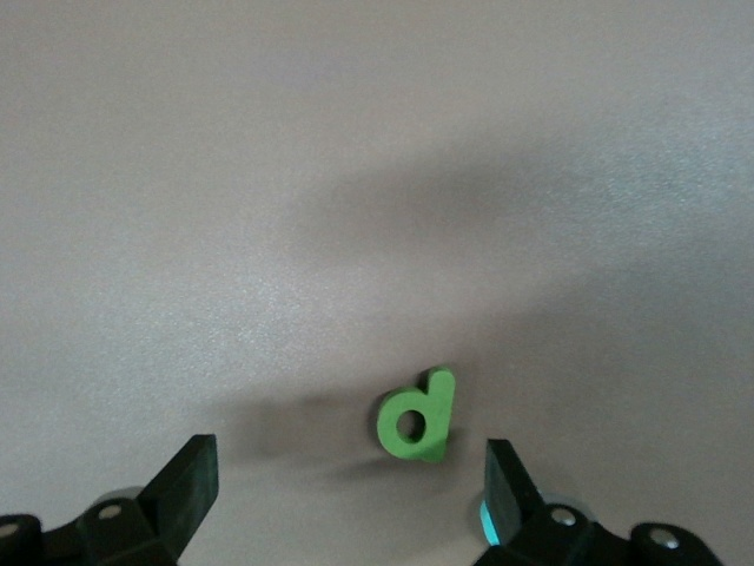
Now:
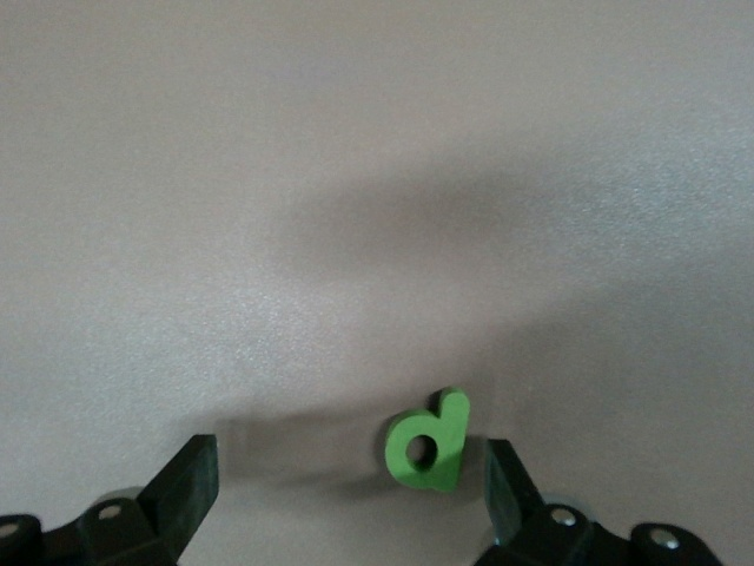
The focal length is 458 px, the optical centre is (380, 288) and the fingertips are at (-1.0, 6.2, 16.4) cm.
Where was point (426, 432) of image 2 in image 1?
[414, 407]
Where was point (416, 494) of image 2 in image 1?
[407, 465]
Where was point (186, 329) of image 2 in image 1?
[191, 314]
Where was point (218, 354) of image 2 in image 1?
[222, 337]
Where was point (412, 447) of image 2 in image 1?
[403, 421]
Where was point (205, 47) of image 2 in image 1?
[205, 48]
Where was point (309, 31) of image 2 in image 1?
[302, 31]
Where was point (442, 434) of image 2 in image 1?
[430, 409]
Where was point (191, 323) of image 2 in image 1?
[196, 308]
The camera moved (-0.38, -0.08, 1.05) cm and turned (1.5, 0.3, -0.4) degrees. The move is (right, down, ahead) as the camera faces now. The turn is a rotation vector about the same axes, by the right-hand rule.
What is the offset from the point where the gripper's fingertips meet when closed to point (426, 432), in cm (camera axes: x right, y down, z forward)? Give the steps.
Match in image 1: (414, 407)
Lens distortion: small
Without the rotation = (414, 407) rotated by (-1.5, -0.3, 0.4) degrees = (411, 420)
Parallax in x = 411 − 426 = -15 px
Pixels from centre = 411 − 380 = 31 px
Depth = (focal length × move right − pixels from centre × move ahead) / parallax = (458 × (-0.38) − 31 × 1.05) / (-15) = (-174.04 − 32.55) / (-15) = -206.59 / (-15) = 13.8 cm
Right of the camera = (x − centre x) × depth / focal length = (426 − 380) × 13.8 / 458 = 1.4 cm
Down from the camera = (y − centre y) × depth / focal length = (432 − 288) × 13.8 / 458 = 4.3 cm
Offset = (right, down, depth) − fingertips = (1.4, 4.3, 13.8) − (-1.0, 6.2, 16.4) = (2.4, -1.9, -2.6) cm
Between the fingers? no
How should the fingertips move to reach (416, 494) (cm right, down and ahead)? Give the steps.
Match in image 1: (407, 465)
Lens distortion: small
Without the rotation = (407, 465) rotated by (-1.5, -0.3, 0.4) degrees = (404, 479)
Parallax in y = 479 − 494 = -15 px
Pixels from centre = 479 − 288 = 191 px
Depth = (focal length × move down − pixels from centre × move ahead) / parallax = (458 × (-0.08) − 191 × 1.05) / (-15) = (-36.64 − 200.55) / (-15) = -237.19 / (-15) = 15.8 cm
Right of the camera = (x − centre x) × depth / focal length = (416 − 380) × 15.8 / 458 = 1.2 cm
Down from the camera = (y − centre y) × depth / focal length = (494 − 288) × 15.8 / 458 = 7.1 cm
Offset = (right, down, depth) − fingertips = (1.2, 7.1, 15.8) − (-1.0, 6.2, 16.4) = (2.2, 0.9, -0.6) cm
Between the fingers? maybe
